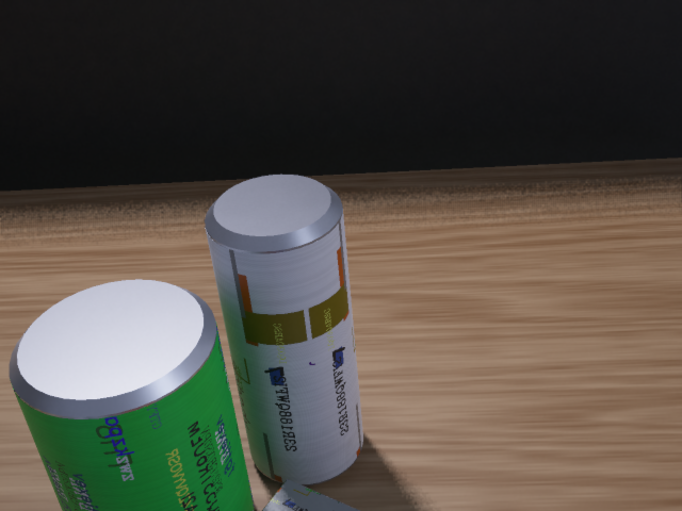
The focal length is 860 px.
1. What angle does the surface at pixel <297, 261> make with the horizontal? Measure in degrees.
90
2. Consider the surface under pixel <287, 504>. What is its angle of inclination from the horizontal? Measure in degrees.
0
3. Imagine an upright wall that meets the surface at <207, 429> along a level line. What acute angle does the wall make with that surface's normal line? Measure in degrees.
90
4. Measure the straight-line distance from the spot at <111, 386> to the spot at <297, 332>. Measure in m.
0.076
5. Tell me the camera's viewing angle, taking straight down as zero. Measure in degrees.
55
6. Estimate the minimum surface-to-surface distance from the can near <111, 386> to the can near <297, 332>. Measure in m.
0.009
